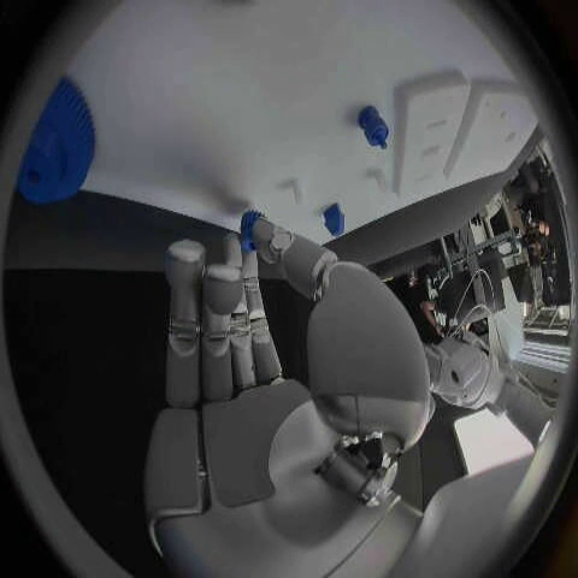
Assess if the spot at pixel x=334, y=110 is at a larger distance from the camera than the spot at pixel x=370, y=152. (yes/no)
no
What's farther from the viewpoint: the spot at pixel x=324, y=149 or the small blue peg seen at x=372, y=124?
The spot at pixel x=324, y=149, by depth.
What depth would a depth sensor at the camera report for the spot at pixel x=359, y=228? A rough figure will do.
The camera is 236 millimetres from the spot at pixel x=359, y=228.
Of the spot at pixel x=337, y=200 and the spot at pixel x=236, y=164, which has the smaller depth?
The closer one is the spot at pixel x=236, y=164.
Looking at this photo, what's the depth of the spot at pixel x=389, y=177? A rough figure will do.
122 millimetres.
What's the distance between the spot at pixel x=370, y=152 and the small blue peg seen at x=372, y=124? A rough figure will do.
Roughly 36 millimetres in a straight line.
